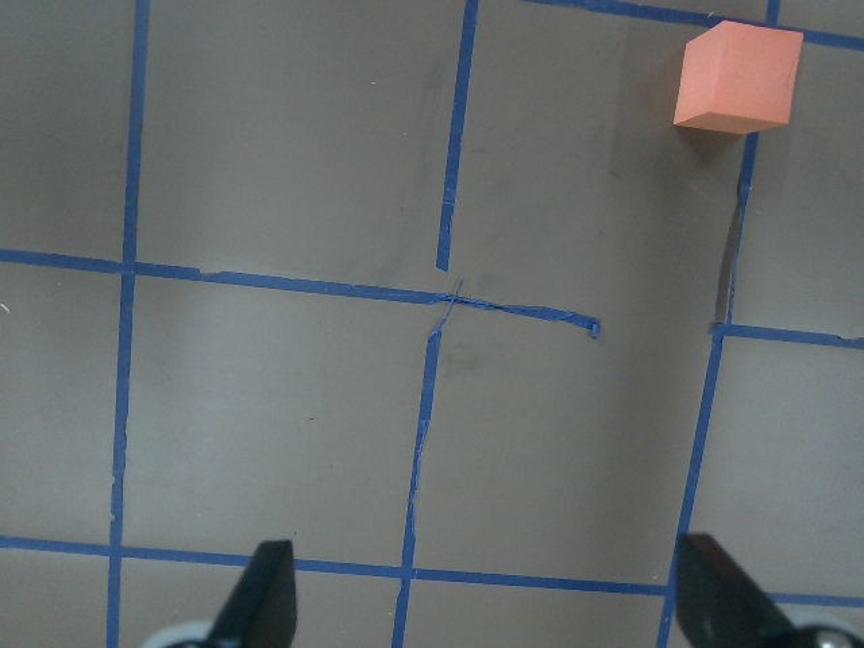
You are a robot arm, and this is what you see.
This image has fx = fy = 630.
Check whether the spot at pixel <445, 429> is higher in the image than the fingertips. yes
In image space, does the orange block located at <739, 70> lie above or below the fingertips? above
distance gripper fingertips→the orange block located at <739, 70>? 41.1 cm
